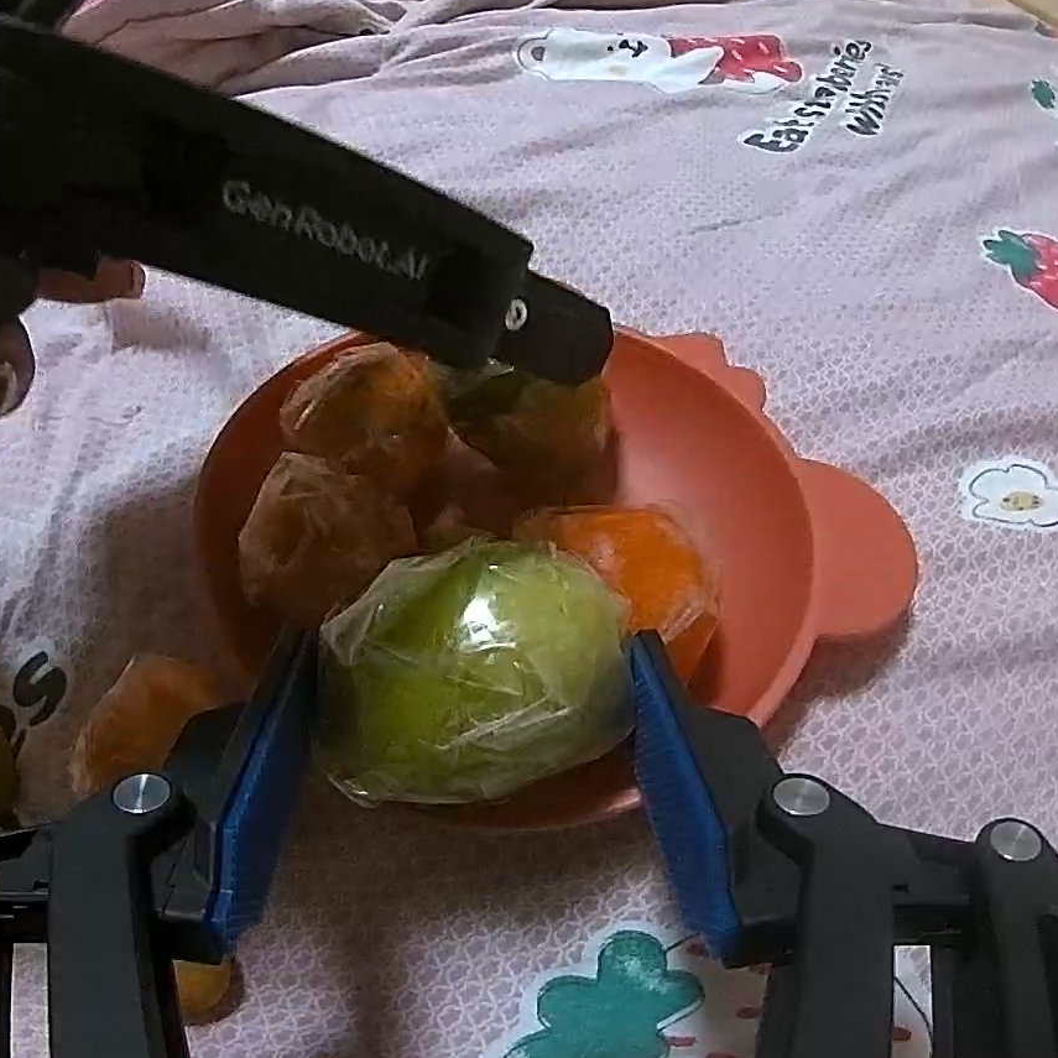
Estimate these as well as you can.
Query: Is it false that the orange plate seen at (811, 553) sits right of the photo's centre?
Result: no
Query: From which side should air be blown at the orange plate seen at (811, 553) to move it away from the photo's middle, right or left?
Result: left
